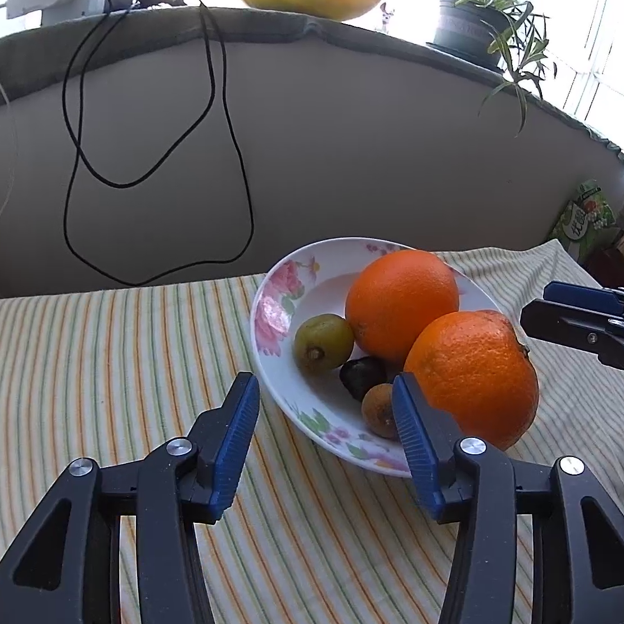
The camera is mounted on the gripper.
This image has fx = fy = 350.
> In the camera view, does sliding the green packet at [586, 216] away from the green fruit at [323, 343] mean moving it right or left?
Right
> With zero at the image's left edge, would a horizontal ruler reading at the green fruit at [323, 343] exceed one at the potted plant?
No
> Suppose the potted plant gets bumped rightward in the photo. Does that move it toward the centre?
No
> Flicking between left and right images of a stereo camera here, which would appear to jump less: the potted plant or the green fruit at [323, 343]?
The potted plant
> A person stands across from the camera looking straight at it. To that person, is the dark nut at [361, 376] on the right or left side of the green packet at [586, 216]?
Right
